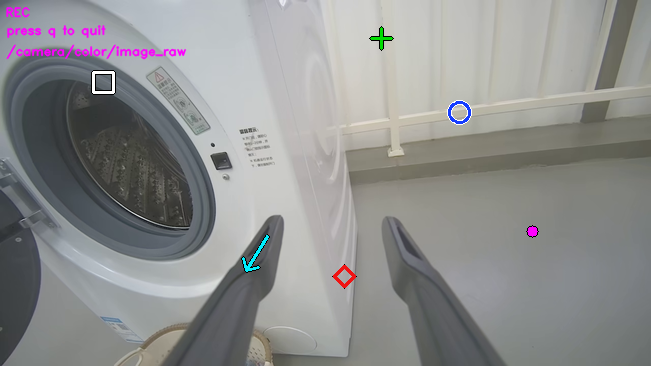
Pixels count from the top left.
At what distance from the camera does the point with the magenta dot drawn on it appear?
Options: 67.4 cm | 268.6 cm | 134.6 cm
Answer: 67.4 cm
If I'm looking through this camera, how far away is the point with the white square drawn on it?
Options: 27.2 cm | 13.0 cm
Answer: 27.2 cm
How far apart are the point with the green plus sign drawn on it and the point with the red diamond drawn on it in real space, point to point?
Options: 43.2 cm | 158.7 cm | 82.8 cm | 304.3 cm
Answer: 82.8 cm
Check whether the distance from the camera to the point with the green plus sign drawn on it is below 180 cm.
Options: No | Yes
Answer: Yes
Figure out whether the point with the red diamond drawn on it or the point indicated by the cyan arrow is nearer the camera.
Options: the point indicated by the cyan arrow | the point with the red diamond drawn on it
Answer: the point indicated by the cyan arrow
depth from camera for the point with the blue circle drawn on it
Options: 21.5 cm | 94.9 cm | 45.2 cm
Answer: 94.9 cm
